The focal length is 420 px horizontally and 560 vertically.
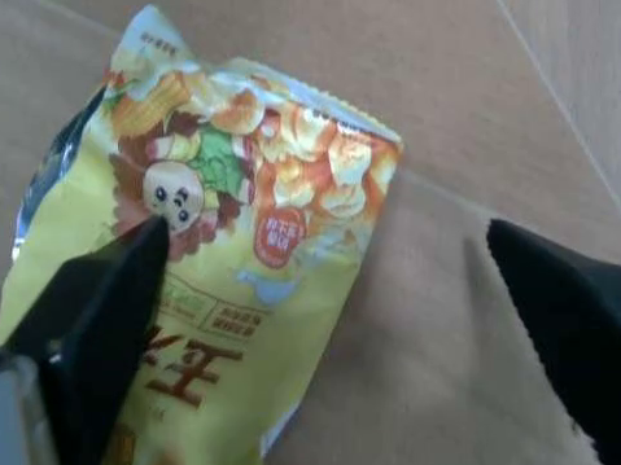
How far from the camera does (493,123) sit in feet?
0.57

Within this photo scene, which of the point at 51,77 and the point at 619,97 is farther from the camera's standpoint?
the point at 619,97

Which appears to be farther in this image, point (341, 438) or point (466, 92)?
point (466, 92)

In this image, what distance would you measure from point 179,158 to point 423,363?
0.310 ft

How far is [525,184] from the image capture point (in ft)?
0.56

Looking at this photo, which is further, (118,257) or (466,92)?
(466,92)

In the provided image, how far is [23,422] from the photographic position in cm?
6.2

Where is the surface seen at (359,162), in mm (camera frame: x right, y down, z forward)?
(14, -16, 127)

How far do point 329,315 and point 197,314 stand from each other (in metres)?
0.04

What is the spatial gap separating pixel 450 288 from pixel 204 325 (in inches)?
3.47

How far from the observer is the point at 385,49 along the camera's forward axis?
0.18 m

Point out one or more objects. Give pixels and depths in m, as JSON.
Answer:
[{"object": "wrapper", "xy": [224, 250], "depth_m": 0.121}]

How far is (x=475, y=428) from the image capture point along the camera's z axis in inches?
5.64

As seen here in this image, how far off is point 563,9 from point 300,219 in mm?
157

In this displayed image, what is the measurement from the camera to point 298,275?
123 millimetres

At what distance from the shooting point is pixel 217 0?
6.66 inches

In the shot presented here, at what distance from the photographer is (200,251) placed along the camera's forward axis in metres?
0.12

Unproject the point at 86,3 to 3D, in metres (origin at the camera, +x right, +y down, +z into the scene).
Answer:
(-0.088, -0.068, 0.159)
